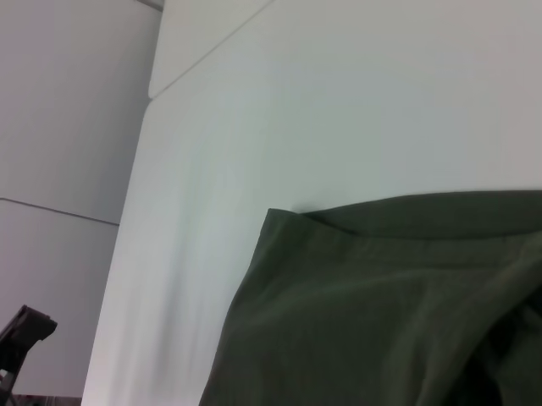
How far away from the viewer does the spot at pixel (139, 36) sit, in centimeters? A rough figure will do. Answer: 90 centimeters
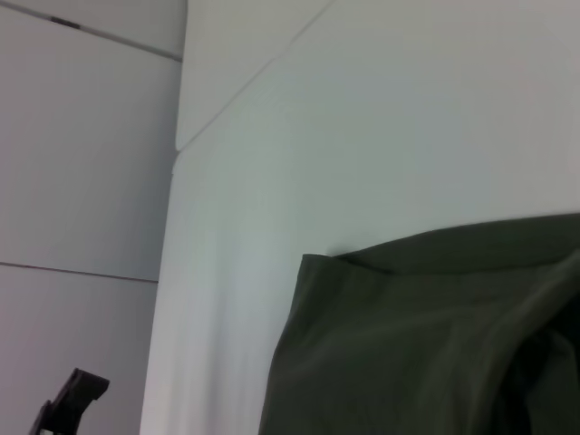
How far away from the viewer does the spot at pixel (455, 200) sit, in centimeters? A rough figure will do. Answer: 32 centimeters
